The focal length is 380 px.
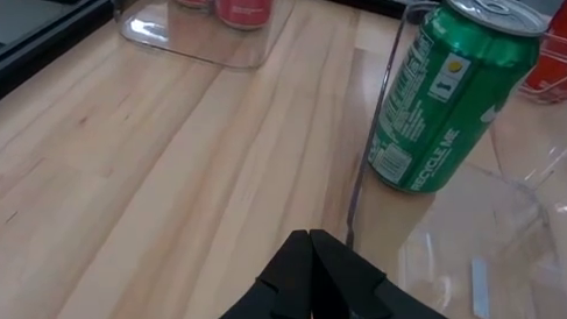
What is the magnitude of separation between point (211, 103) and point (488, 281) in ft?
0.794

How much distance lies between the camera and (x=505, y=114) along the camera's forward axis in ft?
1.298

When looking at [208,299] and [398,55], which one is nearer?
[208,299]

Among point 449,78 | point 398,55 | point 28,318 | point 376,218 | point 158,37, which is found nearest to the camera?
point 28,318

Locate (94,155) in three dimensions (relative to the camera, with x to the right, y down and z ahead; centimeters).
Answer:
(-12.9, -0.3, 25.3)

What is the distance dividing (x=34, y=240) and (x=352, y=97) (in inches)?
11.06

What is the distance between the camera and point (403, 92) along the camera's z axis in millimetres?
241

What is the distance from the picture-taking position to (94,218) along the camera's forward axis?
21.8 centimetres

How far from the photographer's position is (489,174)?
31.9 centimetres

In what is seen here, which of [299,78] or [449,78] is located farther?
[299,78]

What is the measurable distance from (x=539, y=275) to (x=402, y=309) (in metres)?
0.247

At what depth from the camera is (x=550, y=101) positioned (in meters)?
0.431

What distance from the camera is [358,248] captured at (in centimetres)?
23.8

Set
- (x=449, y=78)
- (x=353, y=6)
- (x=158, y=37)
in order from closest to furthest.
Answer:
(x=449, y=78) → (x=158, y=37) → (x=353, y=6)

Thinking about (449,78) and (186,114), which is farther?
(186,114)

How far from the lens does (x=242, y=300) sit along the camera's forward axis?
65mm

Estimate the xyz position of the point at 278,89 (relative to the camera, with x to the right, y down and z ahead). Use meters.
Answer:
(-0.005, -0.064, 0.352)

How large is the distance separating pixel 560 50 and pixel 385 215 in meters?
0.301

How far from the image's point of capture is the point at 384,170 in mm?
272

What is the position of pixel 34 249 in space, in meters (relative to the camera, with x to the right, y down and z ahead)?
(-0.136, 0.049, 0.196)

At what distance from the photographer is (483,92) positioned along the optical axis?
0.216 meters

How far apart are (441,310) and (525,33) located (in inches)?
6.12

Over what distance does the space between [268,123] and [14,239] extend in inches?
7.54
